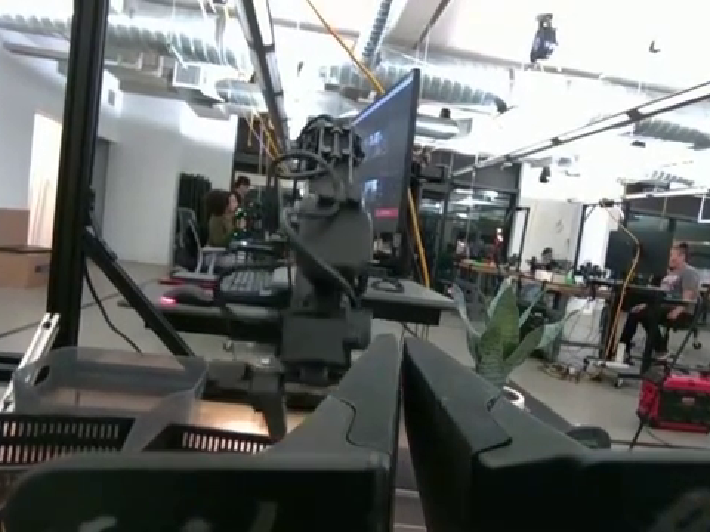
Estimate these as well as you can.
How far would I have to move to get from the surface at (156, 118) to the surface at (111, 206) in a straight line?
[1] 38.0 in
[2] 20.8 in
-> 1
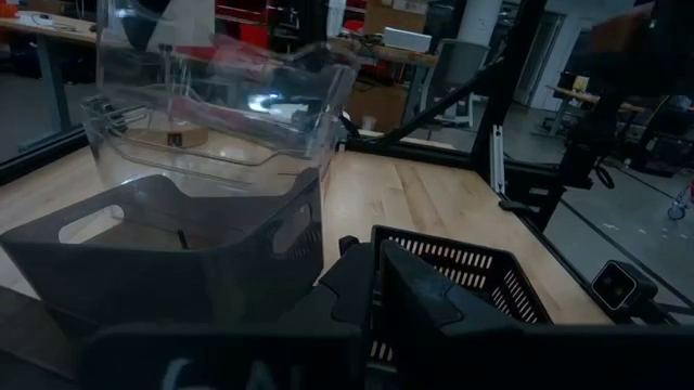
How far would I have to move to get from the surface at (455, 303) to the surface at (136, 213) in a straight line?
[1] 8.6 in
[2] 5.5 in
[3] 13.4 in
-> 3
